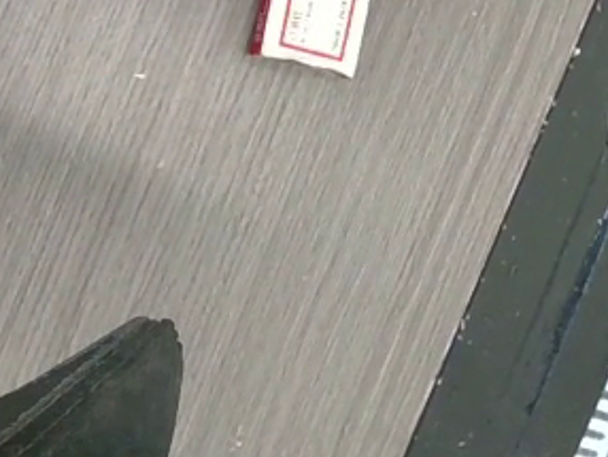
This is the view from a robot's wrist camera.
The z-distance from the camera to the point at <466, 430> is 0.393 m.
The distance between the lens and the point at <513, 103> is 0.369 m.
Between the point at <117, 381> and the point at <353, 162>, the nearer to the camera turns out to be the point at <117, 381>.
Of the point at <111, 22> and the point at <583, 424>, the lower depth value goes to the point at <111, 22>.
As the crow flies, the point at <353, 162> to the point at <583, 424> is 0.195 m.
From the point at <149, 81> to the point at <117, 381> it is 0.202 m.
